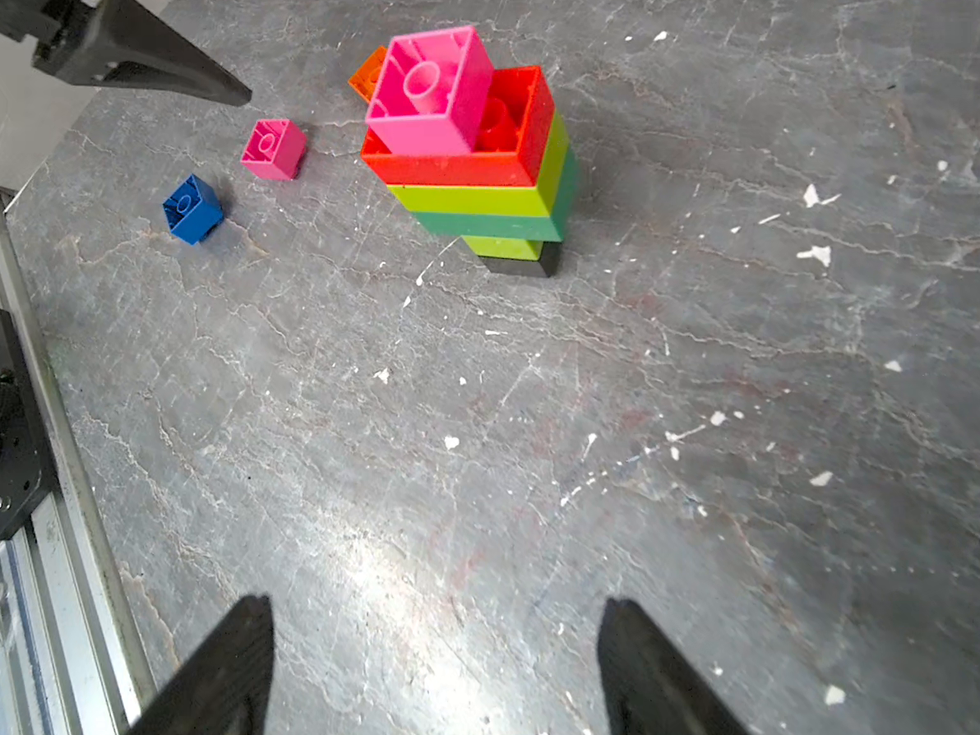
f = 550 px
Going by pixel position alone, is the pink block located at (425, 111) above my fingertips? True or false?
True.
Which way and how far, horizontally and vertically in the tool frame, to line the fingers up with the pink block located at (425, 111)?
Move 8 mm to the left and 60 mm up.
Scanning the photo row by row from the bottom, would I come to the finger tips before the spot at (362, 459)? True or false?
True.
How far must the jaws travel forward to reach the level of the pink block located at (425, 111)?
Around 129 mm to go.
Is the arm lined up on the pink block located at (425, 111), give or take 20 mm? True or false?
False.
